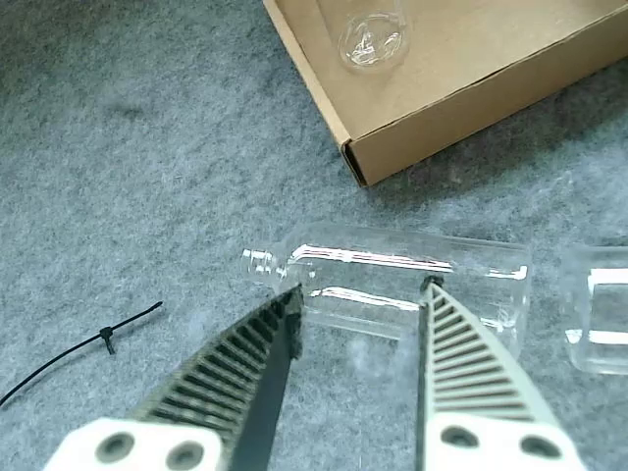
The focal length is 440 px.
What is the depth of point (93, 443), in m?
0.075
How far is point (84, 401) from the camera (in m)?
0.222
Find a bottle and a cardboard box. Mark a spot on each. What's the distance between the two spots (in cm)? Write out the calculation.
Bottle: pixel (360, 275), depth ≈ 19.8 cm
Cardboard box: pixel (485, 58), depth ≈ 21.1 cm
Difference across the image ≈ 11.8 cm
Depth difference = 21.1 − 19.8 = 1.3 cm
Total distance = √(difference across the image² + depth difference²) = √(11.8² + 1.3²) = 11.9 cm
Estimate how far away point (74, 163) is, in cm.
27.7
